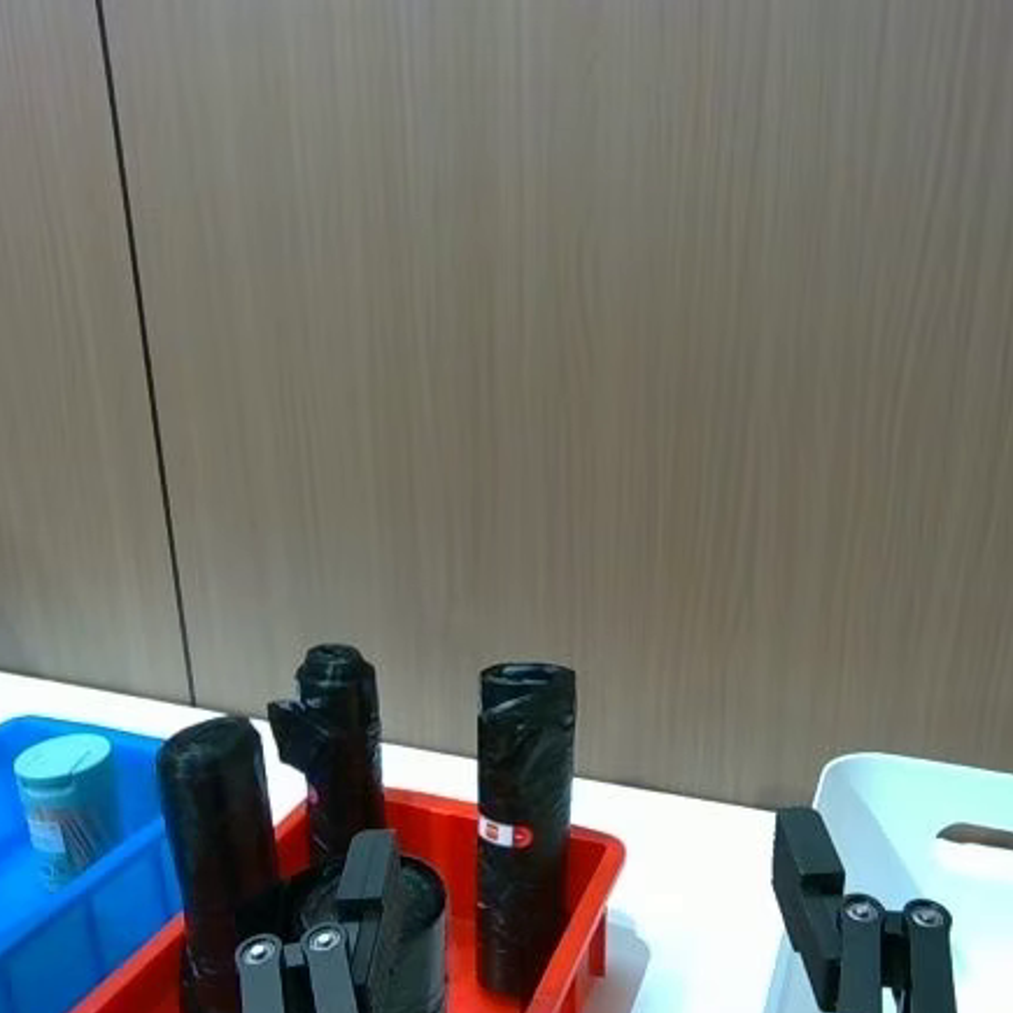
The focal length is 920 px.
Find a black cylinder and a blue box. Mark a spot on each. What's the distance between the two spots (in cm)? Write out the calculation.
Black cylinder: at (527, 720), depth ≈ 41.4 cm
Blue box: at (29, 948), depth ≈ 39.5 cm
Offset across the image ≈ 23.7 cm
Depth offset = 41.4 - 39.5 = 1.9 cm
Total distance = √(offset across the image² + depth offset²) = √(23.7² + 1.9²) = 23.8 cm
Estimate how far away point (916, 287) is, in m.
0.495
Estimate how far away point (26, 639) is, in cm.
78.2
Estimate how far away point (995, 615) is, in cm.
53.3
